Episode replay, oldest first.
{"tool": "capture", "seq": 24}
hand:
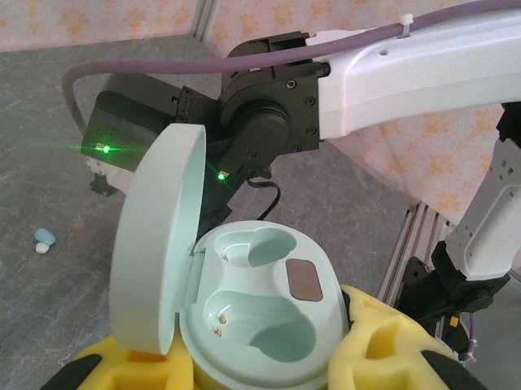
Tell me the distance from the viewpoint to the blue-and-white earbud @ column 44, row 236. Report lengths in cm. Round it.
34 cm
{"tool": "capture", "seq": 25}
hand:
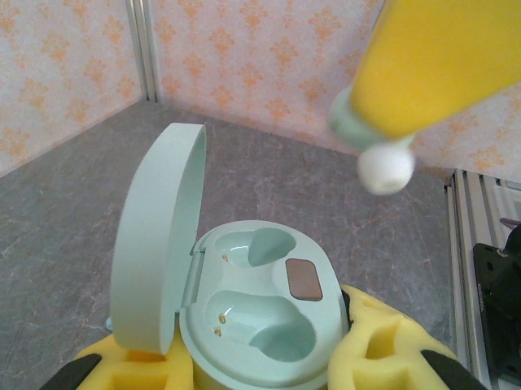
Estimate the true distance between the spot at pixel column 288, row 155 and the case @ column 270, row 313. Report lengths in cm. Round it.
58 cm
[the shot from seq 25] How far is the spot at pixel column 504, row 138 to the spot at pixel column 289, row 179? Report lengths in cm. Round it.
40 cm
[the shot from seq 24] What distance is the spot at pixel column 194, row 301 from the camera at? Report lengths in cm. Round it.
7 cm
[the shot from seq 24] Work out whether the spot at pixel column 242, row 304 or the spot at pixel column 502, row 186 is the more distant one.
the spot at pixel column 502, row 186
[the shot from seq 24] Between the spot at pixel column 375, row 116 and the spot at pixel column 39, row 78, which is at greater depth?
the spot at pixel column 39, row 78
